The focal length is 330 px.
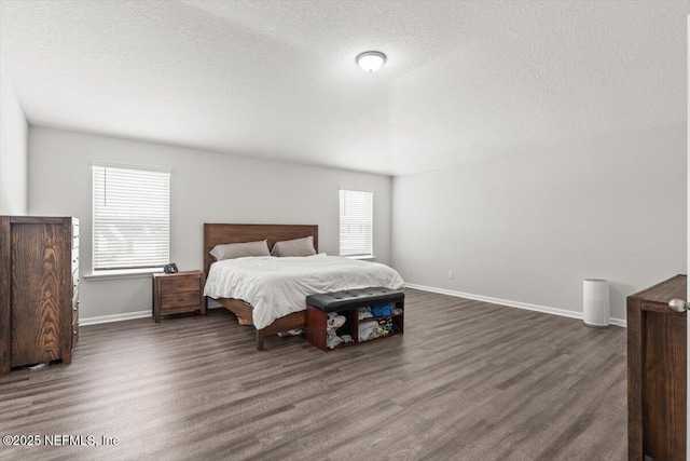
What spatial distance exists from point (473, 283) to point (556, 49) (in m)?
3.93

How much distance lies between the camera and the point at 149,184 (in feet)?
14.8

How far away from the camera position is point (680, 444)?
4.71 feet

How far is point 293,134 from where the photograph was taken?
4.34 metres

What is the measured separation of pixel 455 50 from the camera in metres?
2.52

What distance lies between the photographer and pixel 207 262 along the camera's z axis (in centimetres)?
489

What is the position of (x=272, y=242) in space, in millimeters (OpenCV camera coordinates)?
(-1218, 198, 5473)

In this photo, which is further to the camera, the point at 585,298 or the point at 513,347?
the point at 585,298

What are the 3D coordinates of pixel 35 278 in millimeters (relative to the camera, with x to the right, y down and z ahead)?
(-2562, 392, 2703)

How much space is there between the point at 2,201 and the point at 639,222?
645 cm

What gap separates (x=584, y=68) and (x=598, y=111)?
1066 millimetres

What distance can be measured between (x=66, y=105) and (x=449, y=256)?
226 inches

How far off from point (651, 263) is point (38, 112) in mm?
7065

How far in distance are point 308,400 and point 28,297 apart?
2.45 m

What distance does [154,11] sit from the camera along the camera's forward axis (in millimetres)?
2053

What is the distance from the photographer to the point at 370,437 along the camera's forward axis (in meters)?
1.85

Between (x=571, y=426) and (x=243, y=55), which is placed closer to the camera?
(x=571, y=426)

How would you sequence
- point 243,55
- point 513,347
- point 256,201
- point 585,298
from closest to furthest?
point 243,55 < point 513,347 < point 585,298 < point 256,201

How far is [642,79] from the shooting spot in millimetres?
2889

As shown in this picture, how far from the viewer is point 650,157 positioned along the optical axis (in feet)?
12.6

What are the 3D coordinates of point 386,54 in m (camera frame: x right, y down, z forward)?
(0.32, -1.37, 2.54)

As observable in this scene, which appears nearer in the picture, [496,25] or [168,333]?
[496,25]

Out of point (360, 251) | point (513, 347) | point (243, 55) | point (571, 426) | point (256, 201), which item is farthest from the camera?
point (360, 251)
